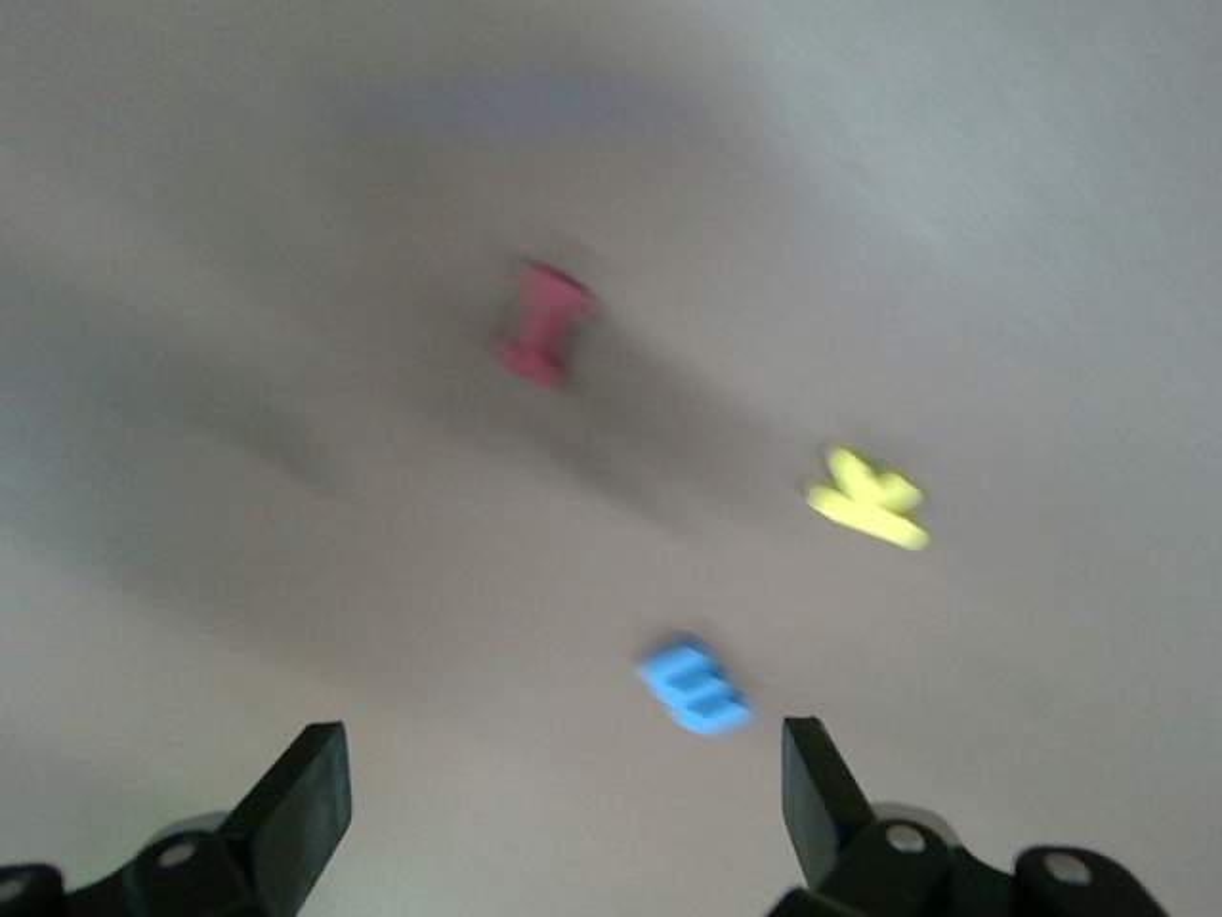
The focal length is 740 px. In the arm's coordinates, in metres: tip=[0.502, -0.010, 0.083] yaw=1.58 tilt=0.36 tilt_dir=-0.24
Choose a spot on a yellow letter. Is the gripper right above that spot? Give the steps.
Yellow letter: pixel (871, 501)
Going straight down, the gripper lands at: (603, 523)
Gap right in the picture ≈ 0.083 m
Gap up in the picture ≈ 0.014 m
Picture right, in the arm's axes = (cos(yaw), sin(yaw)) = (cos(1.58), sin(1.58)) = (-0.009, 1.000)
Picture up, in the arm's axes = (-sin(yaw), cos(yaw)) = (-1.000, -0.009)
Move = gap right * picture right + gap up * picture up = 0.083 * (-0.009, 1.000) + 0.014 * (-1.000, -0.009) = (-0.015, 0.083) m
Target = tip + move = (0.502, -0.010) + (-0.015, 0.083) = (0.487, 0.073) m
Length of the move = sqrt((-0.015)^2 + 0.083^2) = 0.084 m
Lined up (within 0.02 m)? 0.084 >= 0.02, so no
